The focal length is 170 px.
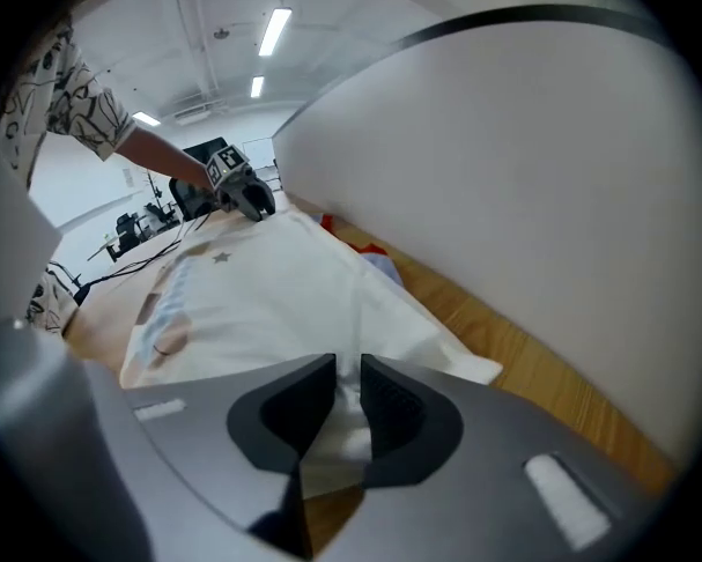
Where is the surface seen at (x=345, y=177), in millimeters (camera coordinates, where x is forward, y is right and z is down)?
(276, -10, -180)

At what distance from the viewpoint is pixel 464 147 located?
10.7cm

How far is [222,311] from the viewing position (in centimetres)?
14.4

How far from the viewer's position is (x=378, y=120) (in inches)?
6.34

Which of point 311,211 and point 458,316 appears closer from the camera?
point 458,316

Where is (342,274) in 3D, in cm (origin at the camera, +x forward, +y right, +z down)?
(18.8, -0.9, -0.7)

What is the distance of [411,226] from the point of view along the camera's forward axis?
0.666 feet

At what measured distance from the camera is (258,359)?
4.71 inches

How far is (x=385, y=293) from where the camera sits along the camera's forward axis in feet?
0.529

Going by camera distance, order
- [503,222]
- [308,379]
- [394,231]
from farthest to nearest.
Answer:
[394,231]
[503,222]
[308,379]

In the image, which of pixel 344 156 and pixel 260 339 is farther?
pixel 344 156

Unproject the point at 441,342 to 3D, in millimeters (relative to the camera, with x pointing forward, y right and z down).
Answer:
(122, 68, 48)

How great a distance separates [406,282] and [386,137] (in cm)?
17.2

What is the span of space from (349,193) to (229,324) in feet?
0.874

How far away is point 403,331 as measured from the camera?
0.442 ft

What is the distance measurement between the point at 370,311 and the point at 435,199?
0.129 meters

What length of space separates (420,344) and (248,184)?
46.9 cm

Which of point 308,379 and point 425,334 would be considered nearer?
point 308,379

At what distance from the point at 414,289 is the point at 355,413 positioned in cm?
12.6

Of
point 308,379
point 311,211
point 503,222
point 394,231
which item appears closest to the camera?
point 308,379

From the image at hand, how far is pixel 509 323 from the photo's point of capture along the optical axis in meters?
0.129

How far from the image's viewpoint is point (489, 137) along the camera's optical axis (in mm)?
86

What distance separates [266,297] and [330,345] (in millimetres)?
78
